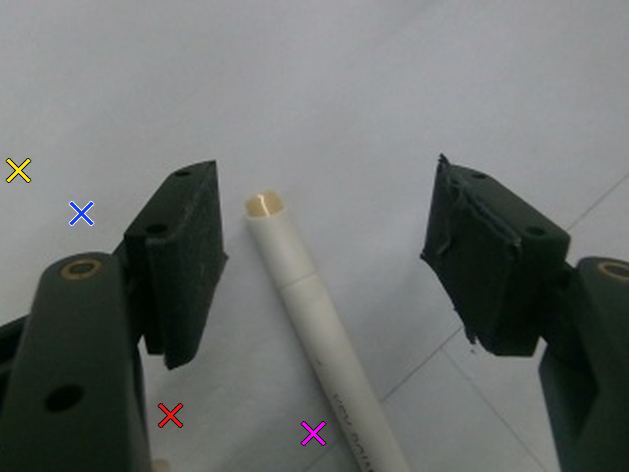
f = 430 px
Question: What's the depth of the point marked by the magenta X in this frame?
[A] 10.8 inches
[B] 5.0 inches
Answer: B

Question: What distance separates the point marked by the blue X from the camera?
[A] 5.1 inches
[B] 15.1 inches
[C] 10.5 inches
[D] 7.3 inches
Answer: A

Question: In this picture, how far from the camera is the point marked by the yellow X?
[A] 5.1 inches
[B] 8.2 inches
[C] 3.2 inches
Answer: A

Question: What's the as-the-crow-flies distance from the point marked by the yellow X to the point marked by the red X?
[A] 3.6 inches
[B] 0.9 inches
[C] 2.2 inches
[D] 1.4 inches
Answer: A

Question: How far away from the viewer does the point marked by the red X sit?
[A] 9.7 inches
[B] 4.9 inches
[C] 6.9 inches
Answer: B

